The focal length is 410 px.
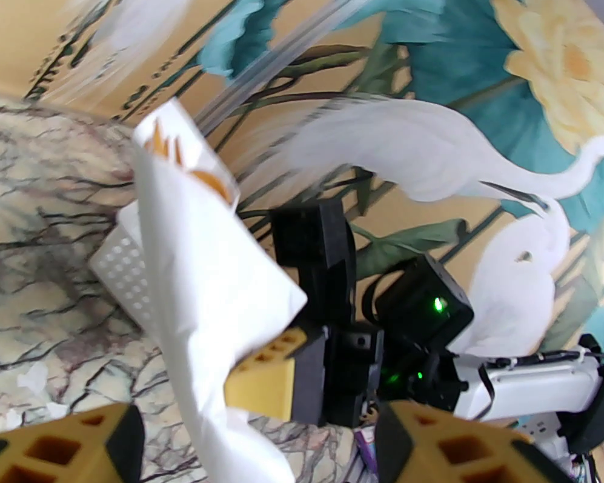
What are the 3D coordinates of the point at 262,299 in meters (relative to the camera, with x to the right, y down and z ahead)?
(-0.020, 0.030, 0.210)

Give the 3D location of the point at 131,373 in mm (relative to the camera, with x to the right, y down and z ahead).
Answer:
(-173, 139, 377)

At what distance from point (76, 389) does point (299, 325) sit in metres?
0.227

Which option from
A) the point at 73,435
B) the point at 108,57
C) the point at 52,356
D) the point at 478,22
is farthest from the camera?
the point at 478,22

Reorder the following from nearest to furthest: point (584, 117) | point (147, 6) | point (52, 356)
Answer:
point (52, 356) → point (147, 6) → point (584, 117)

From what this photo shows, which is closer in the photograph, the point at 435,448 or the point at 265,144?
the point at 435,448

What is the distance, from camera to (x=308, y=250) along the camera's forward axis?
25.8cm

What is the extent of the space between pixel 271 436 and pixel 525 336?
507mm

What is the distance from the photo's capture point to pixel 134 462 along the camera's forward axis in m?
0.080

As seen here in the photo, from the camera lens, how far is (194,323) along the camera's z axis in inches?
6.76

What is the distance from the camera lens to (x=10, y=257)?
0.317 meters

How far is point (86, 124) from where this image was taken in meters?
0.549

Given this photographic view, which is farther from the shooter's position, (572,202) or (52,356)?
(572,202)

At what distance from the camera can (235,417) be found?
19.1 centimetres

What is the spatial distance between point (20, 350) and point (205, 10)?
0.558m

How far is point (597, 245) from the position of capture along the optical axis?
0.614 meters

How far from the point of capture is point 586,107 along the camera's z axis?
60.2cm

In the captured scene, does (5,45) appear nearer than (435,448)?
No

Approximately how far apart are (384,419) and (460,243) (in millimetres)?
678

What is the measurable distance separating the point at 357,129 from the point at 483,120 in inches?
9.83

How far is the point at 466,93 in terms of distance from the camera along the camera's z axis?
0.684 meters

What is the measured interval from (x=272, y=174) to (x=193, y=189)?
0.662 m

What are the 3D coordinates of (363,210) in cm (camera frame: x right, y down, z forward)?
(11.6, -5.8, 76.3)
